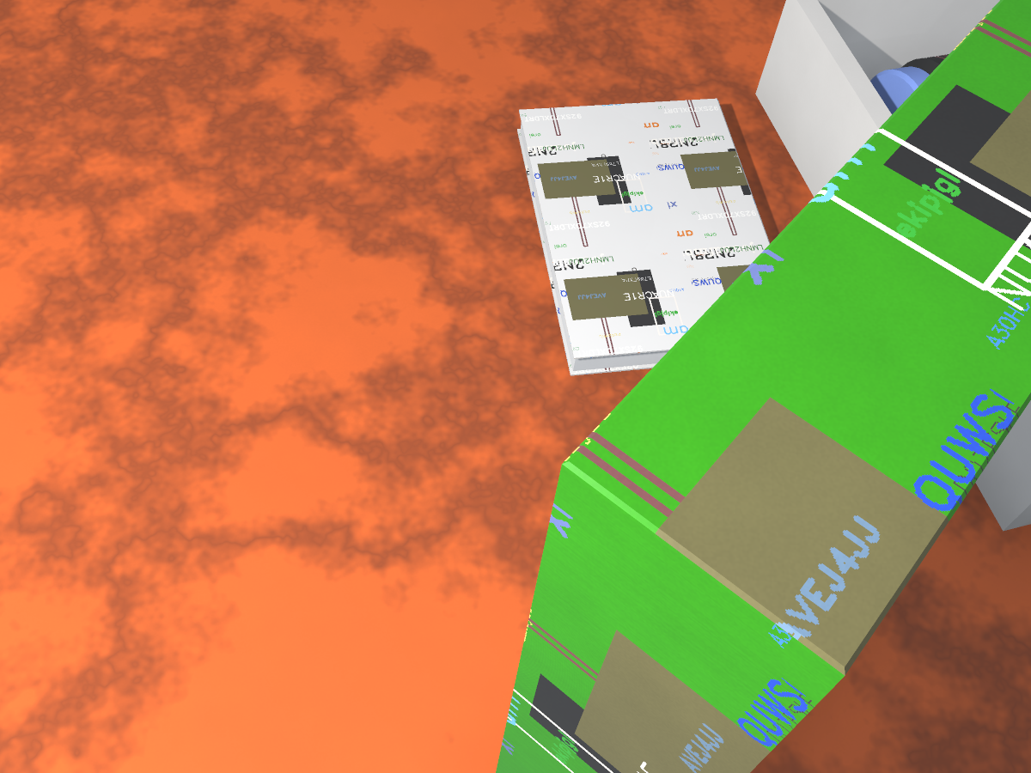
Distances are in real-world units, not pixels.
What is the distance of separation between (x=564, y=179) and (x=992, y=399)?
1.366 ft

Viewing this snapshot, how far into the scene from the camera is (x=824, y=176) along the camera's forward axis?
0.608 m

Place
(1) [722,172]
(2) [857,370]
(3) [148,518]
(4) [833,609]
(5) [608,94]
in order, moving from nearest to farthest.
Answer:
(4) [833,609] → (2) [857,370] → (3) [148,518] → (1) [722,172] → (5) [608,94]

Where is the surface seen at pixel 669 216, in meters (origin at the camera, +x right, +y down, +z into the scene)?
(0.082, -0.090, 0.587)

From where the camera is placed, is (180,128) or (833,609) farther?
(180,128)

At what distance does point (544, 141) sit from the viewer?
2.004 ft

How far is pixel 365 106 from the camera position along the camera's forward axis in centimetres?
63.8

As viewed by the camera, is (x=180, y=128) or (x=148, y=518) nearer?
(x=148, y=518)

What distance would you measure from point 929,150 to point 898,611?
12.03 inches

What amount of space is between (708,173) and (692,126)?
0.118ft

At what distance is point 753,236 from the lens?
0.583 metres

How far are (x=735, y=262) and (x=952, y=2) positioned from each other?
21.5cm

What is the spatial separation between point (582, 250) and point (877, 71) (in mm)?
238

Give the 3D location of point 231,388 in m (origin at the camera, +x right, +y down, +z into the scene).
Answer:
(-0.136, 0.001, 0.528)

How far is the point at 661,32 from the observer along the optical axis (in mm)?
692

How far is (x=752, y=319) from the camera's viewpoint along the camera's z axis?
207 millimetres

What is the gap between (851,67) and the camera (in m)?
0.572

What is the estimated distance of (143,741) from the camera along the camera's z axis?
0.436 metres

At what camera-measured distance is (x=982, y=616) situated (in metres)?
0.490

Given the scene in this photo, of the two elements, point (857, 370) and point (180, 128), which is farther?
point (180, 128)

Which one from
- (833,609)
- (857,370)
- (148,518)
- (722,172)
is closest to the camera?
(833,609)

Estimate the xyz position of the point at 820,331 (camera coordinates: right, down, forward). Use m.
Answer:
(0.057, -0.010, 0.207)

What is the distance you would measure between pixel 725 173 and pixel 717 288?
82 mm
